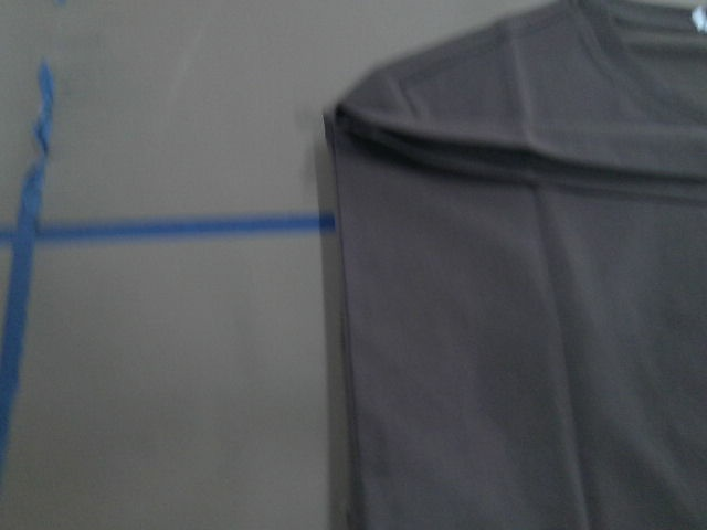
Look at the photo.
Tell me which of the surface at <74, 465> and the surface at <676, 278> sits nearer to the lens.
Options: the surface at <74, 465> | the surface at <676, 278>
the surface at <74, 465>
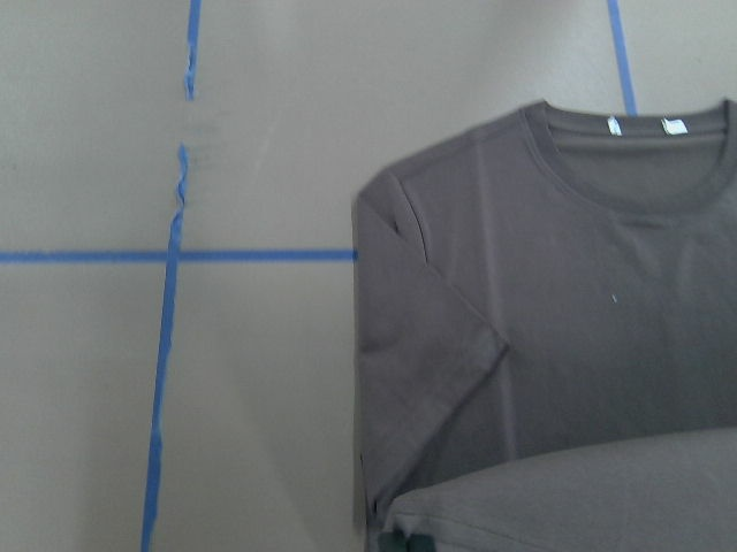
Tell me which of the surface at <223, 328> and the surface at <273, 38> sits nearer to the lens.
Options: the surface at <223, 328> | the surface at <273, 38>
the surface at <223, 328>
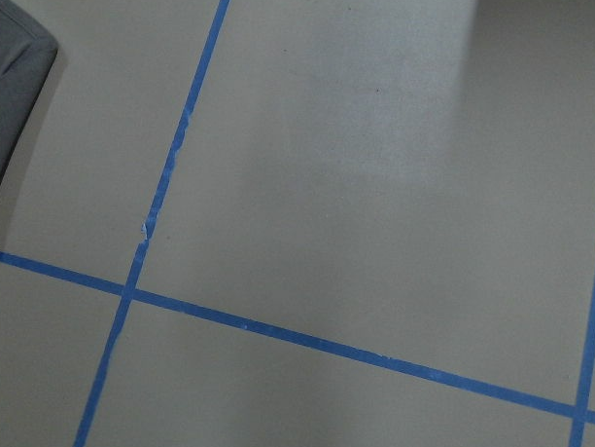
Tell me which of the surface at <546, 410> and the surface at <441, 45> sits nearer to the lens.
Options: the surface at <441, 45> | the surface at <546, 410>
the surface at <546, 410>
